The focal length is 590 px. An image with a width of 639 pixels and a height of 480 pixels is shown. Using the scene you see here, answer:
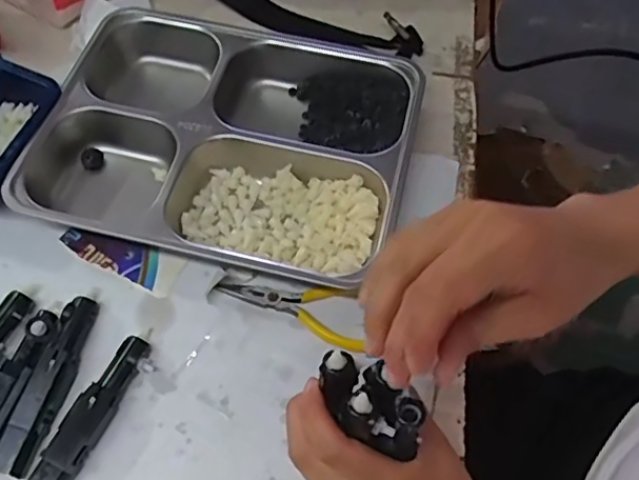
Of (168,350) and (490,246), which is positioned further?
(168,350)

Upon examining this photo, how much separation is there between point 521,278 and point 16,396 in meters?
0.321

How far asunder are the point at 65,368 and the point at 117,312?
0.051 m

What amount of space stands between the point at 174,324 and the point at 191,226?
73mm

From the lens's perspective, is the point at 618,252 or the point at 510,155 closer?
the point at 618,252

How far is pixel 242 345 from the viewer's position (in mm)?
411

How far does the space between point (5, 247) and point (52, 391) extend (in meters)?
0.120

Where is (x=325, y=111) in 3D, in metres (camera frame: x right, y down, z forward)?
(0.005, -0.108, 0.497)

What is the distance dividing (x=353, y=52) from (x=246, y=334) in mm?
247

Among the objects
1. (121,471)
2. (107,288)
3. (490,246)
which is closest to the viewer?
(490,246)

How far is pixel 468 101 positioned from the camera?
0.514m

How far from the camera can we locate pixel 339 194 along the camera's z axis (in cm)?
44.2

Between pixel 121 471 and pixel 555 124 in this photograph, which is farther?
pixel 555 124

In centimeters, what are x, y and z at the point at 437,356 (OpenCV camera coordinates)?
(4.9, 4.9, 24.7)

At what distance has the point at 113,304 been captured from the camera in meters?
0.415

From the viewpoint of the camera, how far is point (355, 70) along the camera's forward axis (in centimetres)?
48.9

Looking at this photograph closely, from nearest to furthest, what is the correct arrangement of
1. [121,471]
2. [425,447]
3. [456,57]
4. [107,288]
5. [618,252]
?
[618,252]
[425,447]
[121,471]
[107,288]
[456,57]

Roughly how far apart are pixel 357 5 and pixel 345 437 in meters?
0.413

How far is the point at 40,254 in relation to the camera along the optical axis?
0.429m

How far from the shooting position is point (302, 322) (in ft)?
1.357

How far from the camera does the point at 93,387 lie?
1.246 ft

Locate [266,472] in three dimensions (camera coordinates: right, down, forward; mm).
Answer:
(-34, 152, 379)

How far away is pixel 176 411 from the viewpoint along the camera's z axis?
1.287ft
